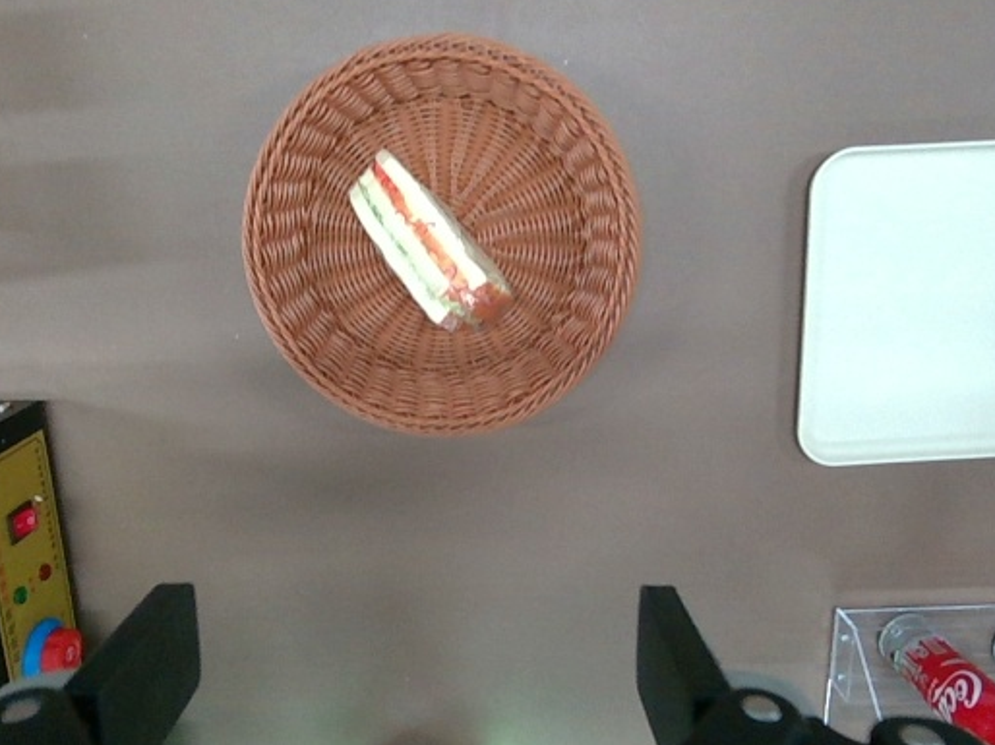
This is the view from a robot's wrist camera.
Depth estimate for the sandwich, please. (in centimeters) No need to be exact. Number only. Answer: 51
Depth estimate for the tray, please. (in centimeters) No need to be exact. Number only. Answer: 62
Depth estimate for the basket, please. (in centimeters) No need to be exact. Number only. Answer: 59
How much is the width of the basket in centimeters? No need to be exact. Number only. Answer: 29
